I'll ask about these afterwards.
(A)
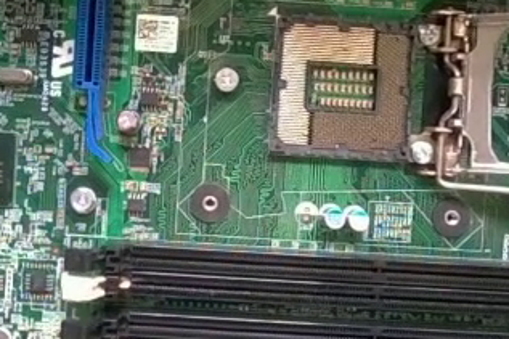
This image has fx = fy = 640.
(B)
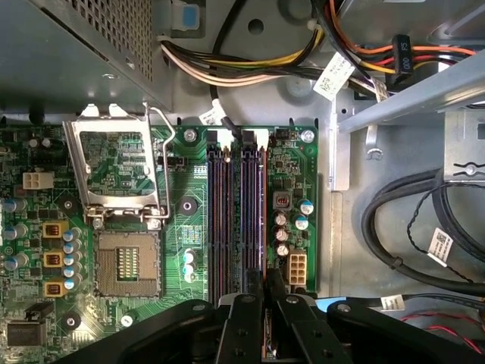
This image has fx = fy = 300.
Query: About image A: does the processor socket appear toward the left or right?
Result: Right.
